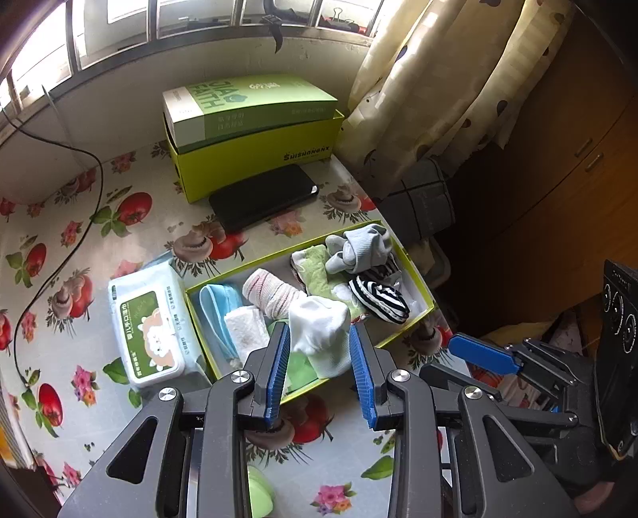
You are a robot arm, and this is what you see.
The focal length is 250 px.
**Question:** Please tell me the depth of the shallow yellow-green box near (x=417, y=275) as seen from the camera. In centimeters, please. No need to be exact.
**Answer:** Around 32 centimeters

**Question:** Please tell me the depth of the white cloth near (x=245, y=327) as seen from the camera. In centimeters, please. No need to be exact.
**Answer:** Around 23 centimeters

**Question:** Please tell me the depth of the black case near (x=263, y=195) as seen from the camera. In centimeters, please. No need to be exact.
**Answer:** Around 35 centimeters

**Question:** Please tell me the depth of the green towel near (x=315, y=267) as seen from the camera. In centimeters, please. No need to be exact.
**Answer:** Around 28 centimeters

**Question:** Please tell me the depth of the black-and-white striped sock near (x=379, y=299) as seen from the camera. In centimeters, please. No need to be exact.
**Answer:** Around 27 centimeters

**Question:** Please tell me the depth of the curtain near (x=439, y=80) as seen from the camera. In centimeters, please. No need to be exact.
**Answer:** Around 31 centimeters

